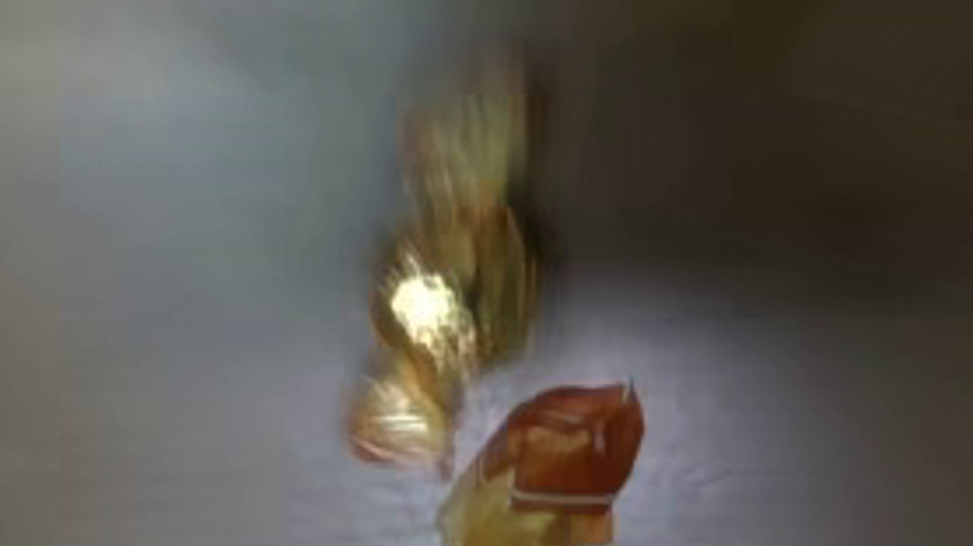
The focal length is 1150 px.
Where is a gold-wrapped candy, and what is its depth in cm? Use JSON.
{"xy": [456, 274], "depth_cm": 15.9}
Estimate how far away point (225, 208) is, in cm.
16.6
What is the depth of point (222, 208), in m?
0.166
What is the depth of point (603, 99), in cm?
15.9
